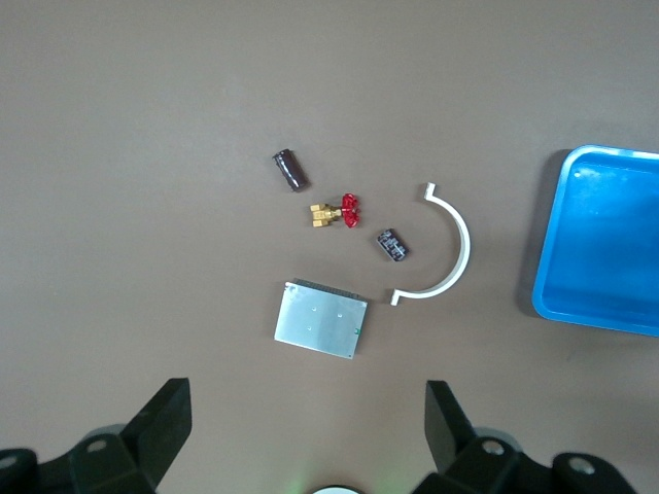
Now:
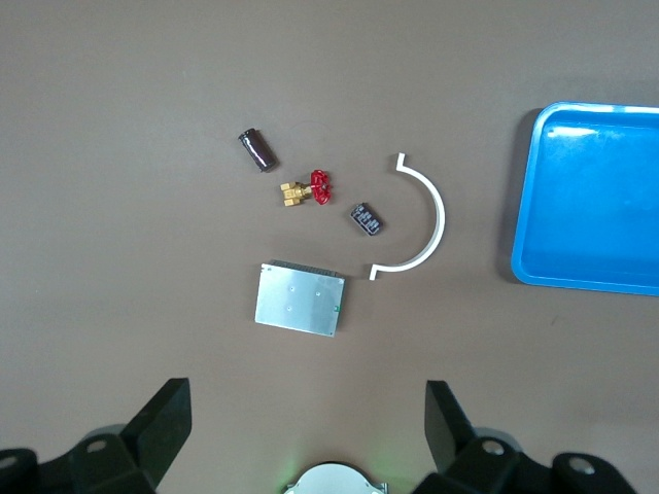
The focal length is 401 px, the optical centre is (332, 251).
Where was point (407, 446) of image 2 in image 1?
[416, 474]
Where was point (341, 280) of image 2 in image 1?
[364, 303]
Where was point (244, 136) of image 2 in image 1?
[278, 156]
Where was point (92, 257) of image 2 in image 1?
[115, 264]
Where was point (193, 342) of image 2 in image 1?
[209, 355]
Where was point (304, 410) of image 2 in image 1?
[315, 431]
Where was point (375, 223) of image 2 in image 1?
[401, 250]
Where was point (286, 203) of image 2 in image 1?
[315, 224]
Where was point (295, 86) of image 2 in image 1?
[331, 112]
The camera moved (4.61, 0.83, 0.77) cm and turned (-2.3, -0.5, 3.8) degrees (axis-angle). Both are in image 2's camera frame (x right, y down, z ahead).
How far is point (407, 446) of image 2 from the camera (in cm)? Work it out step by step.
Same point in image 1: (416, 474)
Lens distortion: small
With the camera's turn undone = (416, 474) rotated by (2.3, 0.5, -3.8) degrees = (432, 448)
Disparity in x = 432 - 407 = 25 px
Pixels from centre = 432 - 332 = 100 px
Depth = (focal length · move right - pixels from centre · move ahead) / disparity = (401 · 4.61 - 100 · 0.77) / 25 = (1848.61 - 77) / 25 = 1771.61 / 25 = 70.9 cm
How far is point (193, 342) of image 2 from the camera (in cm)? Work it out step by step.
Same point in image 1: (209, 355)
Lens distortion: small
With the camera's turn undone = (209, 355) rotated by (2.3, 0.5, -3.8) degrees = (221, 345)
Disparity in x = 221 - 193 = 28 px
Pixels from centre = 221 - 332 = -111 px
Depth = (focal length · move right - pixels from centre · move ahead) / disparity = (401 · 4.61 - (-111) · 0.77) / 28 = (1848.61 - (-85.47)) / 28 = 1934.08 / 28 = 69.1 cm
